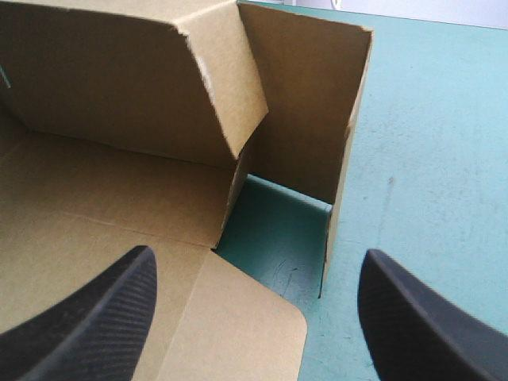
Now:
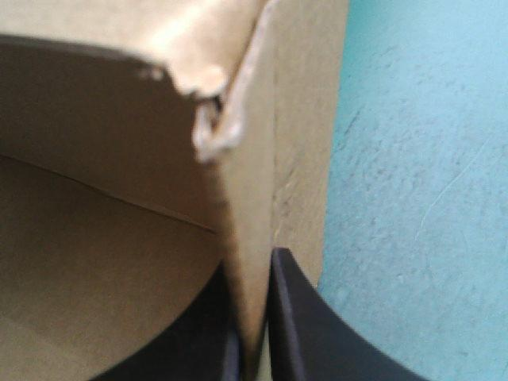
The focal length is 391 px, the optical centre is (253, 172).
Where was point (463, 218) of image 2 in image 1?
hidden
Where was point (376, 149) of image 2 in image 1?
hidden
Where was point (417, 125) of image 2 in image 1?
hidden
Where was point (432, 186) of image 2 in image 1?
hidden
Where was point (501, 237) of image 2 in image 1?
hidden
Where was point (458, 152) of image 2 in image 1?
hidden
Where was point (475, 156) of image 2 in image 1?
hidden
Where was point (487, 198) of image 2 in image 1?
hidden
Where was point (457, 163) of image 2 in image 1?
hidden
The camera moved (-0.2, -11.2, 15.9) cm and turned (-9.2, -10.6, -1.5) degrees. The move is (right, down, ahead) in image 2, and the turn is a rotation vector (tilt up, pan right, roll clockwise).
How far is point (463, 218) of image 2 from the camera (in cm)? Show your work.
Same point in image 1: hidden, so can't triangulate
Depth by eye: about 25.2 cm
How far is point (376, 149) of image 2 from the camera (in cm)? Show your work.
Same point in image 1: hidden, so can't triangulate
Depth by eye: about 28.9 cm
